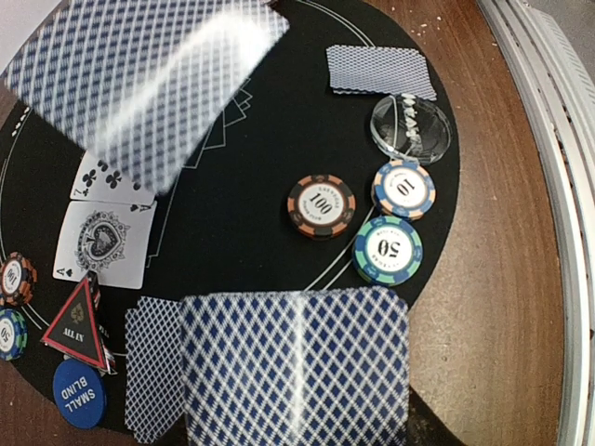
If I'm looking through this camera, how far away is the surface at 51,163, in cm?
21 cm.
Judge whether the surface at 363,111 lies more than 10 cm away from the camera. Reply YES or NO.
YES.
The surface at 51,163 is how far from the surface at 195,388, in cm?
27 cm.
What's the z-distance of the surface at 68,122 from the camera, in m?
0.06 m.
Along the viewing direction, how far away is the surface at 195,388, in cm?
6 cm.
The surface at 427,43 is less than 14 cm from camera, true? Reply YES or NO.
NO.
